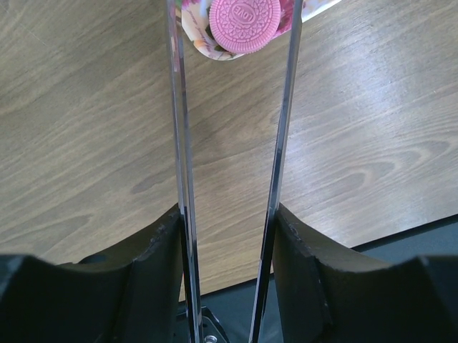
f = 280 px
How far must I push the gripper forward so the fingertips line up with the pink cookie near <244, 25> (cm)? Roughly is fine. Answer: Looks like 10 cm.
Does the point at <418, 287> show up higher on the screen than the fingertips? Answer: No.
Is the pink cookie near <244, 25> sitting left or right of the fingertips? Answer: Hmm, right.
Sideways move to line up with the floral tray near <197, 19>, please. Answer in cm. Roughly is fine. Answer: Close to 2 cm left.
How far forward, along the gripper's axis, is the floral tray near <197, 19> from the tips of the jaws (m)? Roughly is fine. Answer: About 0.11 m, forward only.
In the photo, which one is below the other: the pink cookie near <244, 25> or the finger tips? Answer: The finger tips appear below the pink cookie near <244, 25> in the photo.
